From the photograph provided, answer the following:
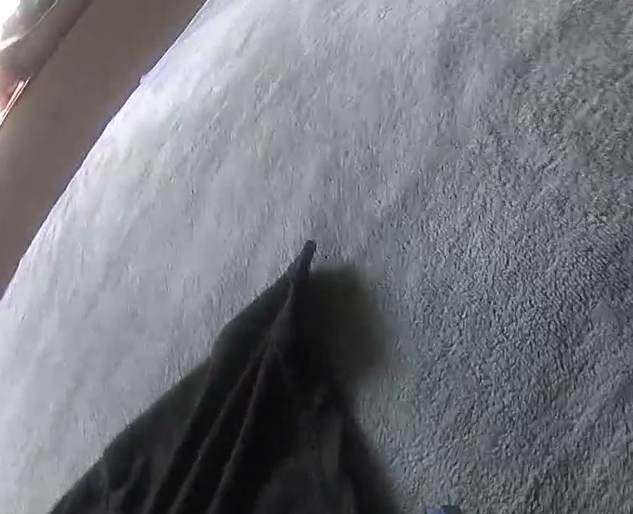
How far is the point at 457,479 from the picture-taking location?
0.575 ft

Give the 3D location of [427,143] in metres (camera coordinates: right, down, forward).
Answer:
(0.048, -0.052, 0.272)

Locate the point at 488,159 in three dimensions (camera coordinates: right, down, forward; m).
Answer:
(0.067, -0.040, 0.238)

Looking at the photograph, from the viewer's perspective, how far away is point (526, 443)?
0.17 metres

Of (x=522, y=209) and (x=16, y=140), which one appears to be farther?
(x=16, y=140)

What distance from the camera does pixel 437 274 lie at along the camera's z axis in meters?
0.23

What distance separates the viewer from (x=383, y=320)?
234mm

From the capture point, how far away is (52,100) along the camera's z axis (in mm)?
1385

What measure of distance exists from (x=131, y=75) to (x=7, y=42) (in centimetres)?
40.1

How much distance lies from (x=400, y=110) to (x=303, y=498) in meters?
0.19

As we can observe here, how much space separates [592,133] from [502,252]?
5.6 centimetres

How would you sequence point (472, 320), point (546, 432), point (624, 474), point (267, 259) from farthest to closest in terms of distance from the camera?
point (267, 259)
point (472, 320)
point (546, 432)
point (624, 474)

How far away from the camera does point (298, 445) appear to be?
0.23 meters

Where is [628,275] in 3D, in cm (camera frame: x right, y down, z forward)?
(9.1, 0.3, 16.7)

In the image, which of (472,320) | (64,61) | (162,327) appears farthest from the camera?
(64,61)

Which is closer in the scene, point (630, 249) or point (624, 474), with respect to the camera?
point (624, 474)

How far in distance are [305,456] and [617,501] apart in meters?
0.12

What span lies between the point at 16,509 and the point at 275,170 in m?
0.35

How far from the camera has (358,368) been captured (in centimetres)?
23.1

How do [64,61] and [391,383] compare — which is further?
[64,61]

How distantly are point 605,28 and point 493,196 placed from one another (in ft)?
0.31

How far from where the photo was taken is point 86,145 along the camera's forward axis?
4.739 feet

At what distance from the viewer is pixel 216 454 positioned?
25.7 centimetres
